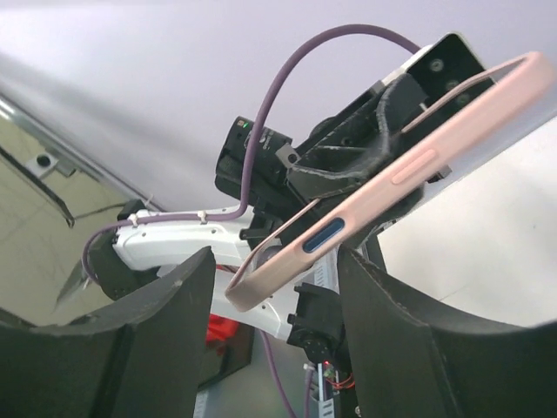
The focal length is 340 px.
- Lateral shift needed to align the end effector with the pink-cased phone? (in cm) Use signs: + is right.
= 8.1
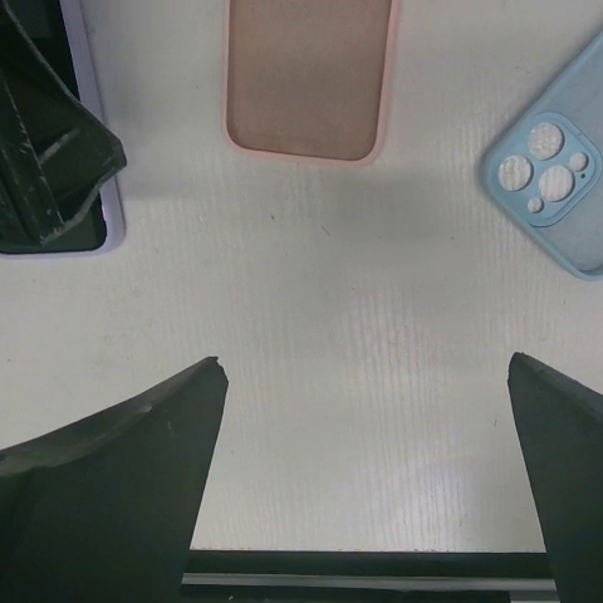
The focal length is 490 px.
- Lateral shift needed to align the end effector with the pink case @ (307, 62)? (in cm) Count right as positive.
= -2.8
